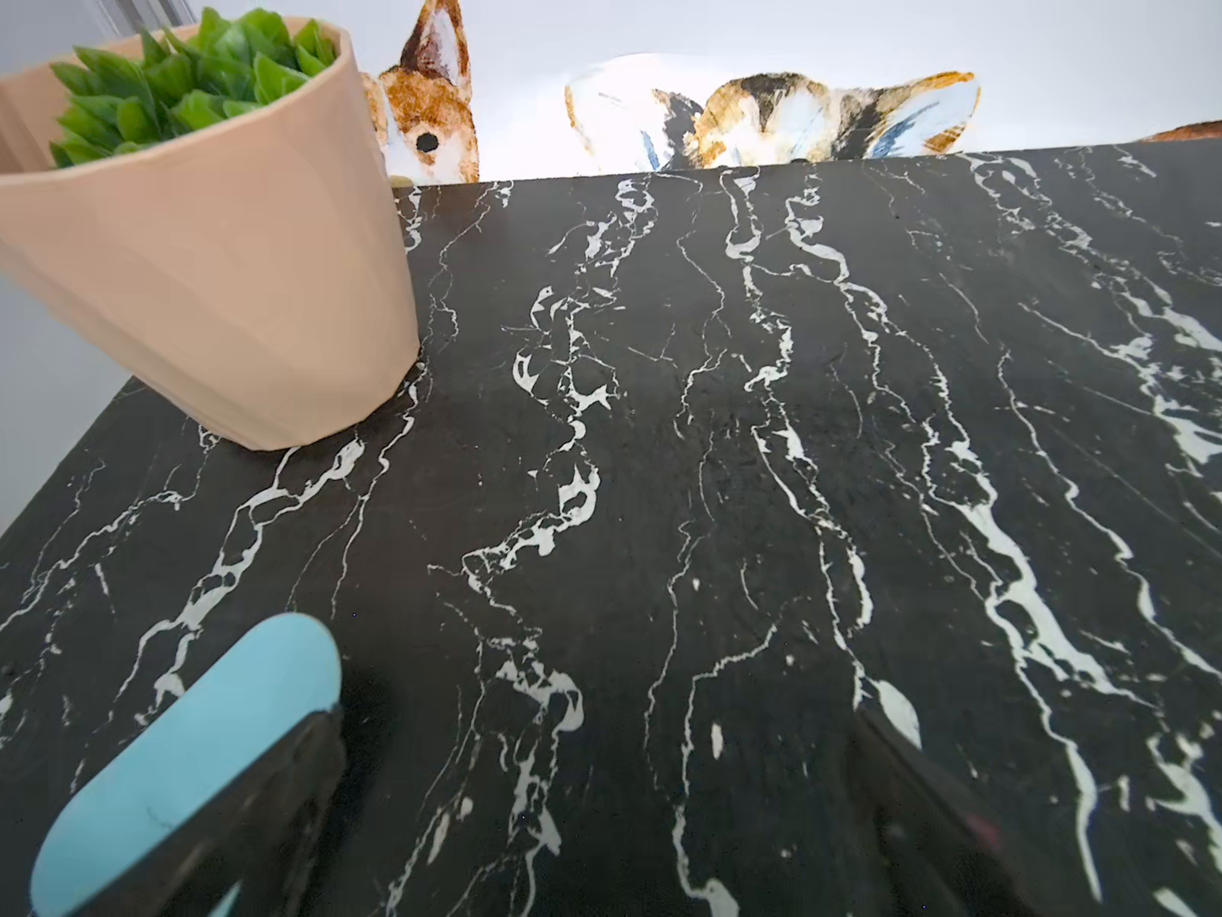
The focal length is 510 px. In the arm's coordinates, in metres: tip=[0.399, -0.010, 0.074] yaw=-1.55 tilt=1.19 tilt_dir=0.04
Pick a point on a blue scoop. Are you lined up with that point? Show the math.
Blue scoop: pixel (193, 756)
Where the gripper would land if it went straight down: (608, 801)
Offset right in the image ≈ -0.114 m
Offset up in the image ≈ 0.008 m
Image right, in the arm's axes = (cos(yaw), sin(yaw)) = (cos(-1.55), sin(-1.55)) = (0.021, -1.000)
Image up, in the arm's axes = (-sin(yaw), cos(yaw)) = (1.000, 0.021)
Move = offset right × image right + offset up × image up = -0.114 × (0.021, -1.000) + 0.008 × (1.000, 0.021) = (0.006, 0.114) m
Goal = tip + move = (0.399, -0.010) + (0.006, 0.114) = (0.405, 0.104) m
Length of the move = √(0.006² + 0.114²) = 0.114 m
Lined up (within 0.02 m)? 0.114 ≥ 0.02, so no
